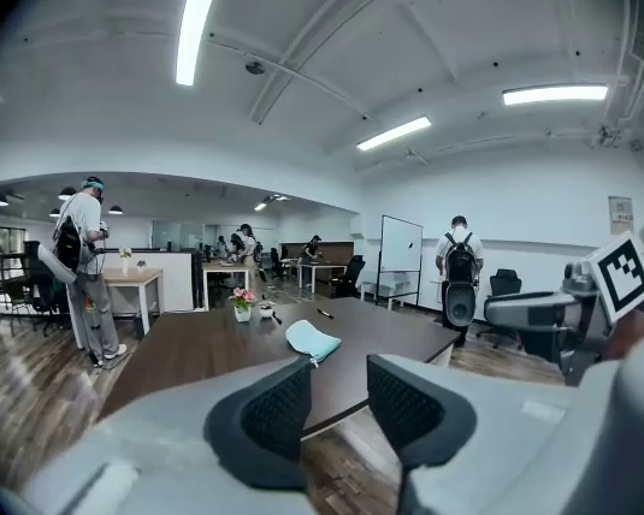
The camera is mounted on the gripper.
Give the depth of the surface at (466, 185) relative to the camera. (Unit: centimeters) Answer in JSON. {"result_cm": 242.6}
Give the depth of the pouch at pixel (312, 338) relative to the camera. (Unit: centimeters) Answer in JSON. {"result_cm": 60.3}
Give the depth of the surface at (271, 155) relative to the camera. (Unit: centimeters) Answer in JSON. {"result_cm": 293.2}
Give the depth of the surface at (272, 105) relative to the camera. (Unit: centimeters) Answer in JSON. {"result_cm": 231.2}
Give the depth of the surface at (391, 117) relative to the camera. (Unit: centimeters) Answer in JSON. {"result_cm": 230.2}
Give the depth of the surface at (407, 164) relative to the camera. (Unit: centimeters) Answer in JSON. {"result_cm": 328.2}
